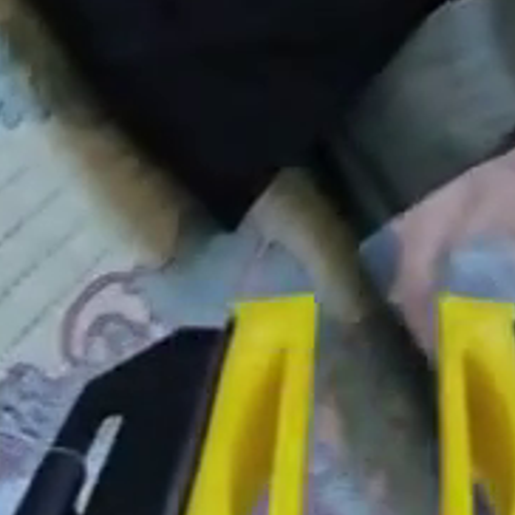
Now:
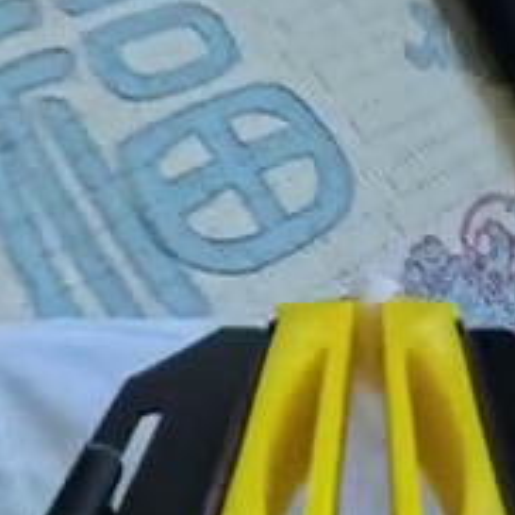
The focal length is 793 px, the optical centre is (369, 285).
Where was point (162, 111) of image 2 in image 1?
out of view
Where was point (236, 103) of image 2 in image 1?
out of view
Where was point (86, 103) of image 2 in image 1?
out of view
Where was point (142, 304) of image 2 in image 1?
out of view
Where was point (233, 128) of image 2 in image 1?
out of view
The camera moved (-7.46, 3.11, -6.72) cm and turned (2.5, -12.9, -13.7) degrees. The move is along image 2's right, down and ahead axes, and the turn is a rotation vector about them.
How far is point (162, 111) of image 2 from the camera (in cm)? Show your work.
Same point in image 1: out of view, so can't triangulate
Depth ≈ 25.2 cm
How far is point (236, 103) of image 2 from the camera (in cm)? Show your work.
Same point in image 1: out of view, so can't triangulate
Depth ≈ 26.7 cm
